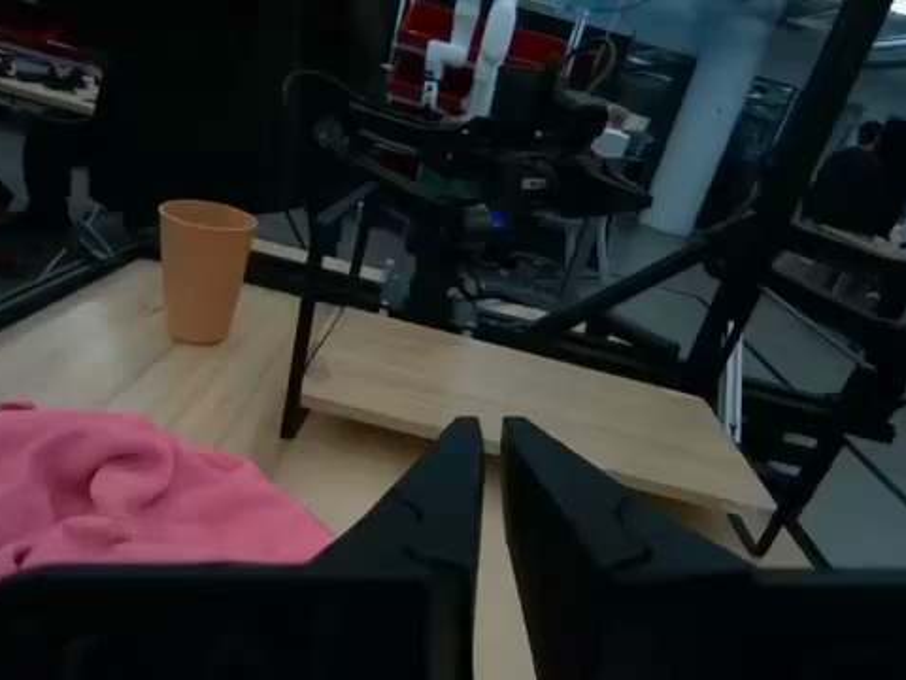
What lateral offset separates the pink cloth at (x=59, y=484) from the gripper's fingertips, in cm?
23.7 left
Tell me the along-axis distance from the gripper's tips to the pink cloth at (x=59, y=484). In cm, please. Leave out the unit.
21.0
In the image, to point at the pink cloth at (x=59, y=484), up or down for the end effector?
down
